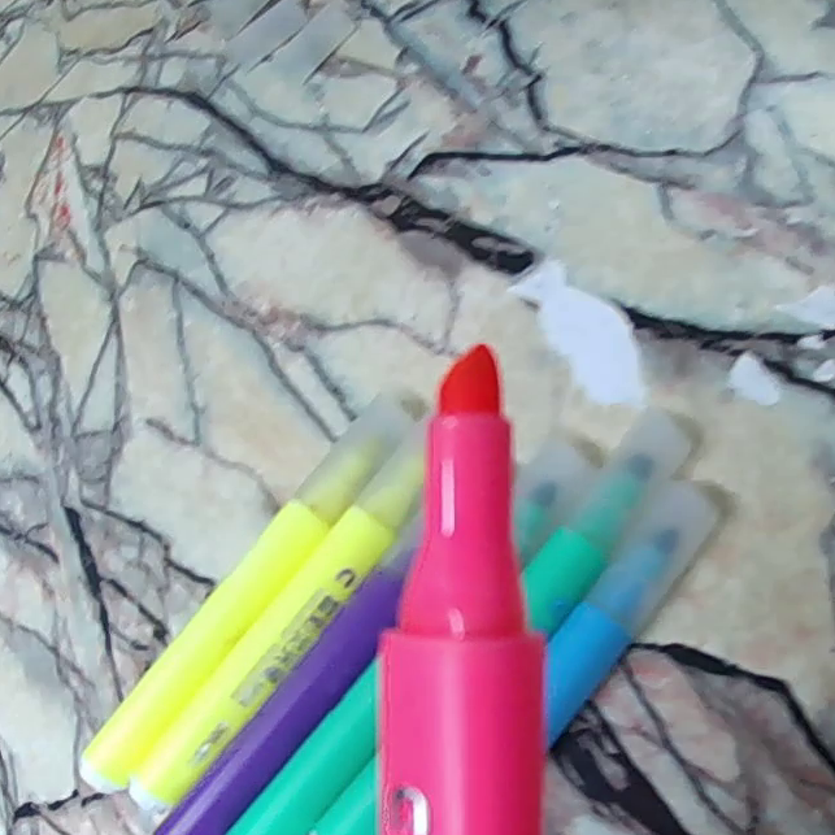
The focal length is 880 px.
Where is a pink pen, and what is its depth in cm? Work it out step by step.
Location: (459, 659)
Opposite edges: (381, 717), (541, 718)
Size in pixels = √((541 - 381)² + (718 - 717)²) = 160 px
Physical size ≈ 1.3 cm
Depth = focal length · physical size / size in pixels = 880 · 1.3 / 160 = 7.2 cm
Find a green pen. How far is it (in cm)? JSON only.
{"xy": [568, 566], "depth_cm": 19.5}
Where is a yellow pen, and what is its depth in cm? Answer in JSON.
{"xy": [383, 427], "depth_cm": 22.7}
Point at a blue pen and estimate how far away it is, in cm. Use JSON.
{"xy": [672, 530], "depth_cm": 19.3}
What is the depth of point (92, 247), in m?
0.308
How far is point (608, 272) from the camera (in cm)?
24.0
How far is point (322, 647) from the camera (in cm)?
20.3
